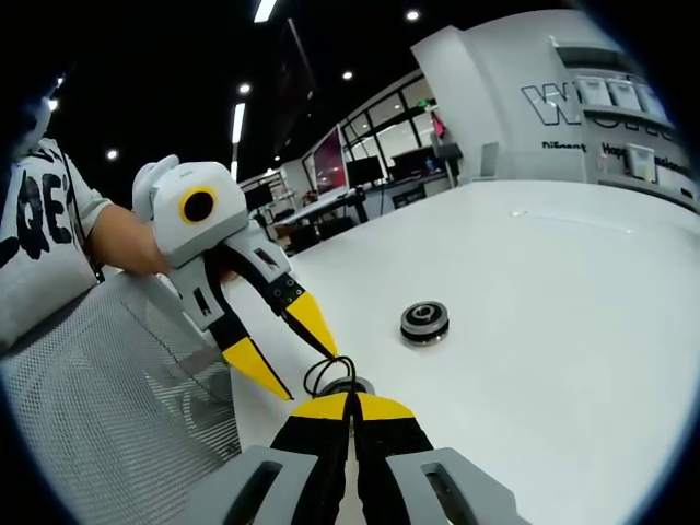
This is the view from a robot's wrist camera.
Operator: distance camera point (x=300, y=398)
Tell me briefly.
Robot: The estimated depth of point (x=300, y=398) from the camera is 16.8 centimetres.
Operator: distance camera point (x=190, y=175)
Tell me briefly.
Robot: The estimated depth of point (x=190, y=175) from the camera is 11.3 centimetres.
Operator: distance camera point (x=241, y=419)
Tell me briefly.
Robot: The estimated depth of point (x=241, y=419) from the camera is 15.8 centimetres.
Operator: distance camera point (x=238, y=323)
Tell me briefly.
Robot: The estimated depth of point (x=238, y=323) from the camera is 13.2 centimetres.
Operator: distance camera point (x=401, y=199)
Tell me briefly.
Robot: The estimated depth of point (x=401, y=199) from the camera is 216.1 centimetres.
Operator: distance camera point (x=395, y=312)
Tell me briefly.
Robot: The estimated depth of point (x=395, y=312) from the camera is 24.0 centimetres.
